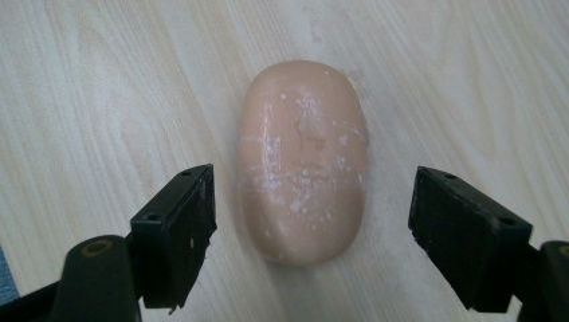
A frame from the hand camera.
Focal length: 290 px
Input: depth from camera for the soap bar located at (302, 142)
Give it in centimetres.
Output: 12.1 centimetres
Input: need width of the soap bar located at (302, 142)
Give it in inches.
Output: 2.2 inches
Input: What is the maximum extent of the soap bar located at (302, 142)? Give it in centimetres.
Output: 9.0 centimetres
